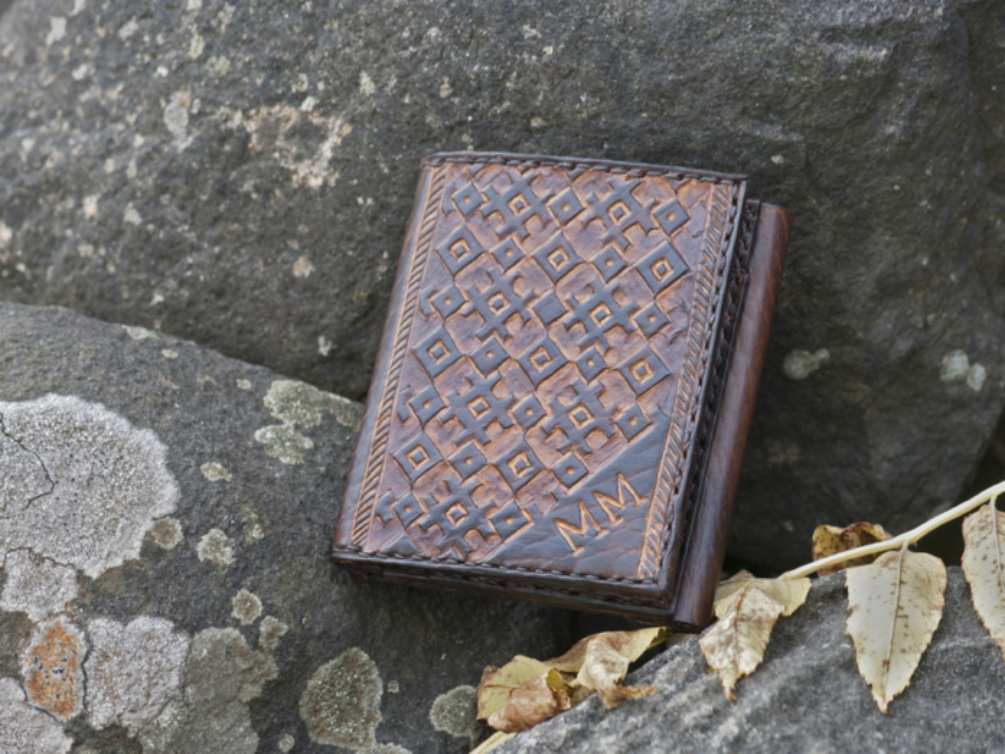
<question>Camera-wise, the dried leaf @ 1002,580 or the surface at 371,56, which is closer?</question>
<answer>The dried leaf @ 1002,580.</answer>
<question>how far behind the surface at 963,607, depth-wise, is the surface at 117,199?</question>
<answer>7.7 cm.</answer>
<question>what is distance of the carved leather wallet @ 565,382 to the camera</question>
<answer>30.9 cm.</answer>
